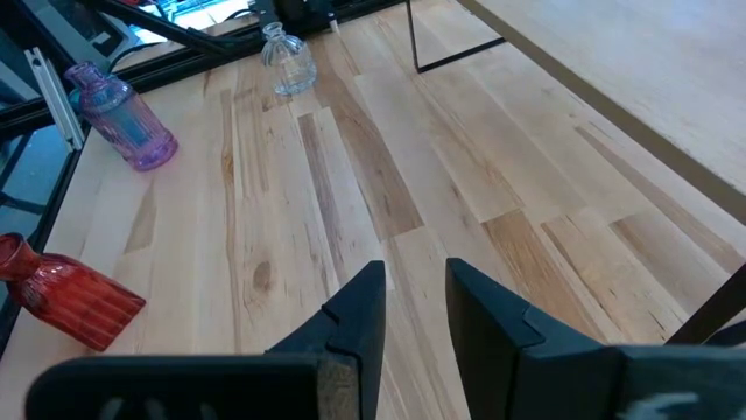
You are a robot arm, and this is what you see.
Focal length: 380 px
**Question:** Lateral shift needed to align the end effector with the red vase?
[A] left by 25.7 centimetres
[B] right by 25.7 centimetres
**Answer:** A

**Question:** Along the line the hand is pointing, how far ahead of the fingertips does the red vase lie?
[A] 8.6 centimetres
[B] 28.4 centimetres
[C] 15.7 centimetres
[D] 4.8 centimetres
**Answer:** C

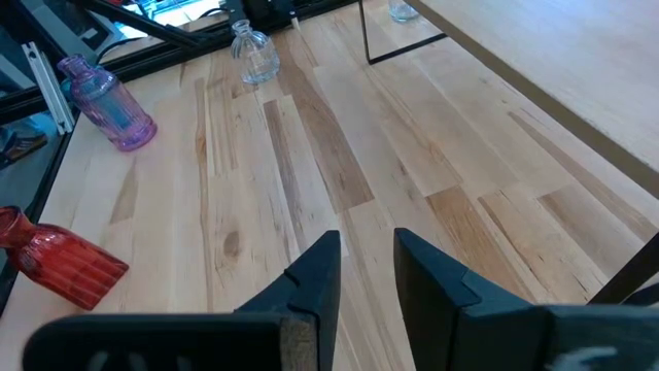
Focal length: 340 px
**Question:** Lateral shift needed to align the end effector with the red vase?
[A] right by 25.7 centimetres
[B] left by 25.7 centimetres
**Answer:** B

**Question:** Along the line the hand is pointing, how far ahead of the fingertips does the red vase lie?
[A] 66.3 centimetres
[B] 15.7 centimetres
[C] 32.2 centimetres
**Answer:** B

